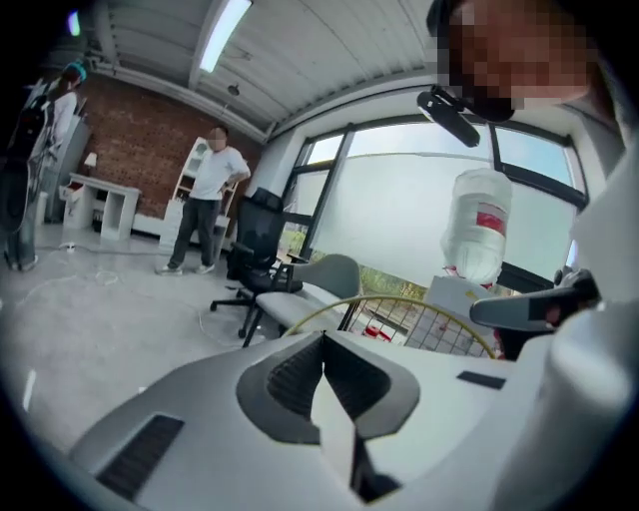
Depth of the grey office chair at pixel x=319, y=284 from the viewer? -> The grey office chair at pixel x=319, y=284 is at a depth of 972 mm.
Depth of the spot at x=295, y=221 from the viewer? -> The spot at x=295, y=221 is at a depth of 2007 mm.
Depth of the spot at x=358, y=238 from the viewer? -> The spot at x=358, y=238 is at a depth of 1431 mm.
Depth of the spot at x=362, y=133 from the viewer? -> The spot at x=362, y=133 is at a depth of 1571 mm.
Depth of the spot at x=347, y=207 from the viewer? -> The spot at x=347, y=207 is at a depth of 1564 mm.
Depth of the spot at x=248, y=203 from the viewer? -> The spot at x=248, y=203 is at a depth of 1149 mm.
